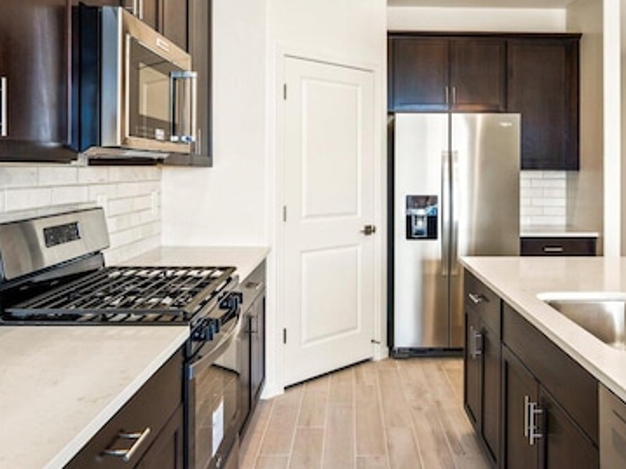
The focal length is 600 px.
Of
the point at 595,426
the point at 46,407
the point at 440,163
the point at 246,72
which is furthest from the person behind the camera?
the point at 440,163

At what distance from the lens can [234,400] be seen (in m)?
2.37

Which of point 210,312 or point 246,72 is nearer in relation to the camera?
point 210,312

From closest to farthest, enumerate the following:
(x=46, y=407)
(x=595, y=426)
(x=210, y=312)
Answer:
(x=46, y=407)
(x=595, y=426)
(x=210, y=312)

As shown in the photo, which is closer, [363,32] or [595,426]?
[595,426]

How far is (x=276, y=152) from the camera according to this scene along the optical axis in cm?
352

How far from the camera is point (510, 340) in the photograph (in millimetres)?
2118

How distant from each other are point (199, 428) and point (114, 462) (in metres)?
0.63

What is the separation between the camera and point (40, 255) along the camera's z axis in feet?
6.49

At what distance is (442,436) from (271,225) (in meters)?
1.46

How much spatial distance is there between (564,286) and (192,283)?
4.44ft

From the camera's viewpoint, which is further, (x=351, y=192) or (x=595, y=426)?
(x=351, y=192)

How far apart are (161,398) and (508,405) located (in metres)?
1.28

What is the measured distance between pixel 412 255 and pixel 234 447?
2223mm

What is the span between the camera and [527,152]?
4654 mm

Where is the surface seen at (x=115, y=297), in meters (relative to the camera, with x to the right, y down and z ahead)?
(-0.60, 0.19, 1.95)

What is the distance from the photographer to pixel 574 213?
4.78 m

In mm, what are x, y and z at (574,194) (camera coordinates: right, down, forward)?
(2163, -332, 4784)

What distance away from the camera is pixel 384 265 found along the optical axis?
431cm

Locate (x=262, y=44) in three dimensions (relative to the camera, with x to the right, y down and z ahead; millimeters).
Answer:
(-286, -1102, 3448)

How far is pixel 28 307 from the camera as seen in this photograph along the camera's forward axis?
5.93 feet

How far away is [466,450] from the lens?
2.83m

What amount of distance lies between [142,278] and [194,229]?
1253mm
